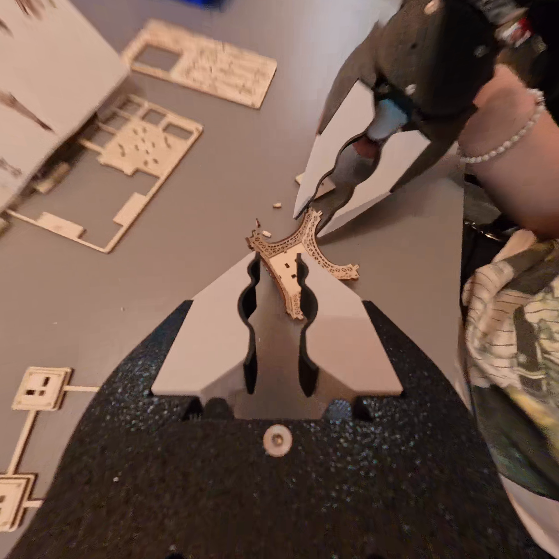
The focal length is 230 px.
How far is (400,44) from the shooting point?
0.150 metres

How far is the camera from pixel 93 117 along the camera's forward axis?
233 millimetres

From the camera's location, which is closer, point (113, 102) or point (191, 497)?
point (191, 497)

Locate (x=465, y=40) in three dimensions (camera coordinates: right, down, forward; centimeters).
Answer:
(11.5, -14.8, 14.5)

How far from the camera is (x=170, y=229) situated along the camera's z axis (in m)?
0.209

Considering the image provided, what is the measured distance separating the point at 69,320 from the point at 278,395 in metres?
0.164

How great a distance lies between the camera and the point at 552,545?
21.3 cm

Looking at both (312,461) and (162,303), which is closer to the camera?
(312,461)

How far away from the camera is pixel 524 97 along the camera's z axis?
200mm

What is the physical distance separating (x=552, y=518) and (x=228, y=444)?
0.343 meters

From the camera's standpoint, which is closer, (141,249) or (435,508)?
(435,508)

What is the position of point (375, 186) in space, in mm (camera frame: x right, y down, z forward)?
(74, -72, 181)

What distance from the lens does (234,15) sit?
334mm

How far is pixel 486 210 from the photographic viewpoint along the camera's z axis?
82.0 centimetres

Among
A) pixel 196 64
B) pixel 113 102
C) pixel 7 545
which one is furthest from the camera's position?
pixel 196 64

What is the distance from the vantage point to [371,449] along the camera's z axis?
49 millimetres

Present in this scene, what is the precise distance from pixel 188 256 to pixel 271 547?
7.59 inches

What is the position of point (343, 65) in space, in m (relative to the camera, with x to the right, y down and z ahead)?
(0.044, -0.147, 0.161)

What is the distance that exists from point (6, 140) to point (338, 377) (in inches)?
11.30

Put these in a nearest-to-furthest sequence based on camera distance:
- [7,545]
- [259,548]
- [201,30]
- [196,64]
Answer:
[259,548]
[7,545]
[196,64]
[201,30]

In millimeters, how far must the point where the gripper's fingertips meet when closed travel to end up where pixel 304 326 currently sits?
72

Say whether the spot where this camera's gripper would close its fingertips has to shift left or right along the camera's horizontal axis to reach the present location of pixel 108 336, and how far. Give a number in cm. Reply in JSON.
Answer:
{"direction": "left", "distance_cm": 12.6}

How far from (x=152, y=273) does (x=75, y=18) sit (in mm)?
238

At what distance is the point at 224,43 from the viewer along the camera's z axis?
31.0 cm

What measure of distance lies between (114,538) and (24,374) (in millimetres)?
188

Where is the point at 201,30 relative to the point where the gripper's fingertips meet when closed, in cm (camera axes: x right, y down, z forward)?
(-10.4, -31.6, 15.9)

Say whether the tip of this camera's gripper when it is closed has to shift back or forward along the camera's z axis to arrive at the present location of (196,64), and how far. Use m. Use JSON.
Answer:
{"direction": "forward", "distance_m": 0.131}
